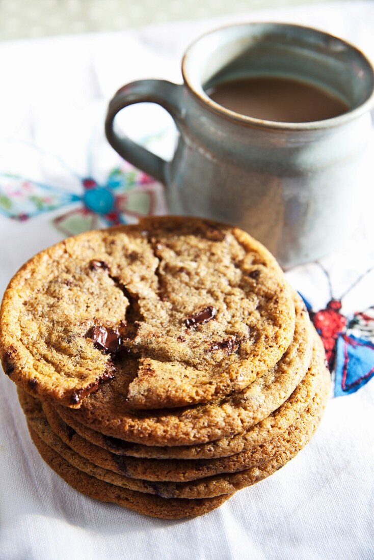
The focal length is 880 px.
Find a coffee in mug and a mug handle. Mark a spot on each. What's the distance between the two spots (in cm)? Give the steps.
Coffee in mug: at (278, 99), depth ≈ 41.3 cm
Mug handle: at (142, 95), depth ≈ 39.9 cm
Difference across the image ≈ 6.3 cm
Depth difference = 41.3 - 39.9 = 1.4 cm
Straight-line distance = √(difference across the image² + depth difference²) = √(6.3² + 1.4²) = 6.5 cm
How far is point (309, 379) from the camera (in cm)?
34.9
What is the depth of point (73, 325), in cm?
34.9
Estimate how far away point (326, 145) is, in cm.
37.6
